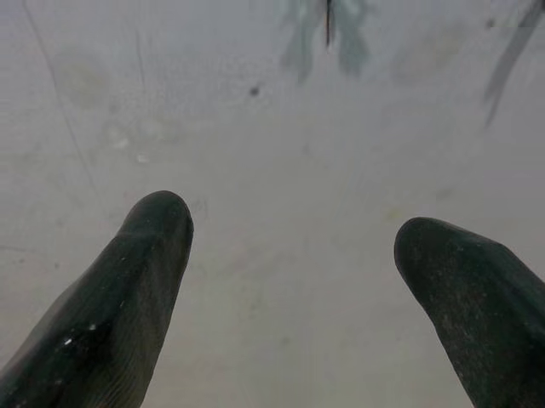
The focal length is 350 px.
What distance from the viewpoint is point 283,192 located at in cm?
41.0

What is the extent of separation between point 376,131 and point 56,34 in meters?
0.33

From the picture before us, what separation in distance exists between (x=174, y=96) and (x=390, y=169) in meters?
0.25

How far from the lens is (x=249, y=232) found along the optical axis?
0.43 m

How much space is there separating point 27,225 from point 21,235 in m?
0.02

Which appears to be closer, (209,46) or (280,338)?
(209,46)

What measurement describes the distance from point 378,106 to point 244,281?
27.9 cm

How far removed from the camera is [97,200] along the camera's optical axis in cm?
40.2

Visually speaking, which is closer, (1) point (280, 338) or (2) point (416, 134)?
(2) point (416, 134)

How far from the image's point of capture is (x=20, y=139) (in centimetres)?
36.7

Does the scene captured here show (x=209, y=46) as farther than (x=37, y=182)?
No

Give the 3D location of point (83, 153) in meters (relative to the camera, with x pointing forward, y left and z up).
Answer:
(0.376, 0.206, 0.051)

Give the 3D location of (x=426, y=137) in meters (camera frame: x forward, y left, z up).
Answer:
(0.386, -0.171, 0.071)

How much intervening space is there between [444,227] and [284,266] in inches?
15.08

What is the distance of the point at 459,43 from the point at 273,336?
0.45 m

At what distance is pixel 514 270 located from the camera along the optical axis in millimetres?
69

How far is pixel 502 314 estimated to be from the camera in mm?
64

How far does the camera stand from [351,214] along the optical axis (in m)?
0.43

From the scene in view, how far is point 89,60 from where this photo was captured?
334mm

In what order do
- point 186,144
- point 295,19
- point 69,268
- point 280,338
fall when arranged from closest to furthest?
point 295,19
point 186,144
point 69,268
point 280,338

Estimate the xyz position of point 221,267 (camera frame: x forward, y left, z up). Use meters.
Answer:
(0.457, 0.067, -0.088)

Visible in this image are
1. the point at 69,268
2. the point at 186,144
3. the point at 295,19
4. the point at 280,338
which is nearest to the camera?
the point at 295,19

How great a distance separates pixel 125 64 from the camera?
0.34 metres
